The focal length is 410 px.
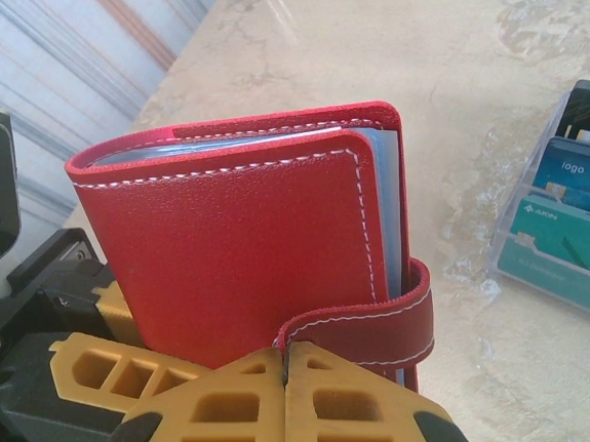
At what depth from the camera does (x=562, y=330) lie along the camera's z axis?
10.34 inches

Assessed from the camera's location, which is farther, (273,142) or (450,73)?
(450,73)

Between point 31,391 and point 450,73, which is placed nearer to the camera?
point 31,391

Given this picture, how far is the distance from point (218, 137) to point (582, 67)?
1.175 ft

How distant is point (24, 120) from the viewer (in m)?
0.554

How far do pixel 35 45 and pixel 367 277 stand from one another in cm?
63.3

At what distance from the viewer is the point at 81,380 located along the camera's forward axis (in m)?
0.108

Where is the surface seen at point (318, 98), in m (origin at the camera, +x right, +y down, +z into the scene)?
(0.026, -0.136, 0.451)

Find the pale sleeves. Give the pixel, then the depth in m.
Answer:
[393, 212], 0.090 m

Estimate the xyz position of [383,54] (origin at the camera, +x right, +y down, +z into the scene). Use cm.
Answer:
(9.5, -17.9, 43.6)

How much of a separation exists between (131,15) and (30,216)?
1.139 feet

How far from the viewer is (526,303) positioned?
0.278m

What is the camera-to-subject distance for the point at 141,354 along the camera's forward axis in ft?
0.379

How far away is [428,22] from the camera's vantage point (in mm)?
427

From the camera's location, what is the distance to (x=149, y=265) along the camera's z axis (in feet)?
0.321

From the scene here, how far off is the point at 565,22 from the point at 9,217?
435 millimetres

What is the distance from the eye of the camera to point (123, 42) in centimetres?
62.4

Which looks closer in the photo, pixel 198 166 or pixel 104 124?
pixel 198 166
